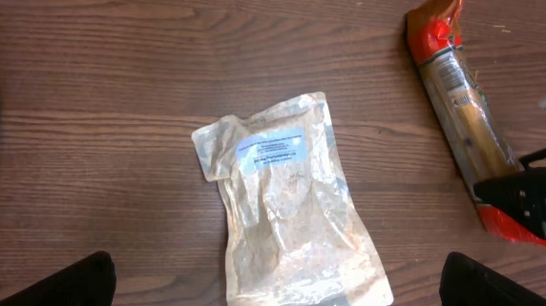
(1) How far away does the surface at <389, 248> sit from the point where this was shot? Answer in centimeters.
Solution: 35.0cm.
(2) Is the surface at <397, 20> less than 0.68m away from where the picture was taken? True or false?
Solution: True.
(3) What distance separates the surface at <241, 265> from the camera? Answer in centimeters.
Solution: 29.6cm.
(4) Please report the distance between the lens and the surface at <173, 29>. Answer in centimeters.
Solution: 33.8cm.
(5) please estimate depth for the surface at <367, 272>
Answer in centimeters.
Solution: 30.5cm.
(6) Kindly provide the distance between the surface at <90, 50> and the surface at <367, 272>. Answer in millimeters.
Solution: 361mm.
